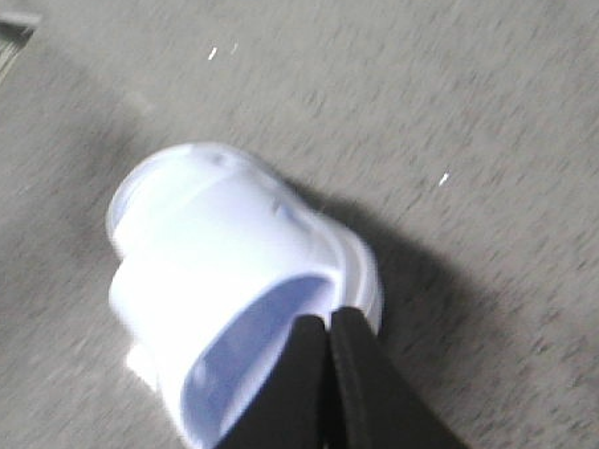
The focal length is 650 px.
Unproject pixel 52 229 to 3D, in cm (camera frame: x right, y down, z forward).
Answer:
(-21.4, 0.4, 58.0)

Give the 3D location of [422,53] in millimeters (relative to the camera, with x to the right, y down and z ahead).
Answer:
(75, -105, 390)

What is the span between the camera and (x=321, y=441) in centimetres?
7.8

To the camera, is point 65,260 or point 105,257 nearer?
point 105,257

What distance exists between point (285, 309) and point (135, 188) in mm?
202

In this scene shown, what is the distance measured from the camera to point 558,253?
0.282m

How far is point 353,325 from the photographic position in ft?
0.349

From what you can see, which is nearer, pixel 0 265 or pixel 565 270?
pixel 565 270

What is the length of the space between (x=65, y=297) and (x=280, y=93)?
0.756ft

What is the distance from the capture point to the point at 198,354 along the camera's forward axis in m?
0.260

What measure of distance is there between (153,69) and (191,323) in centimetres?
39.4

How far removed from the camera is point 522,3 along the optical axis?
0.356 metres

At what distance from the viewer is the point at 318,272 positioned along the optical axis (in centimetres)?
26.1

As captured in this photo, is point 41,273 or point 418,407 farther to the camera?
point 41,273

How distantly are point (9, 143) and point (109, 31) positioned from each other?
0.166 meters

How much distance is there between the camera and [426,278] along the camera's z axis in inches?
12.60

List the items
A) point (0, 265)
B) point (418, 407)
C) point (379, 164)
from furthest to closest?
point (0, 265), point (379, 164), point (418, 407)

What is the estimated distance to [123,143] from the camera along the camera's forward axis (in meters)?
0.573

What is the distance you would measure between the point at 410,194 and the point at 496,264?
0.069 metres

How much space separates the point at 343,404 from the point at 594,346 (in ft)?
0.678

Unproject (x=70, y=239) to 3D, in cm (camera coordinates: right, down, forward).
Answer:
(-18.9, 1.1, 55.3)

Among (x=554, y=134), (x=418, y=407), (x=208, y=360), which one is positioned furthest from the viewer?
(x=554, y=134)

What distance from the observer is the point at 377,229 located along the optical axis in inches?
13.88
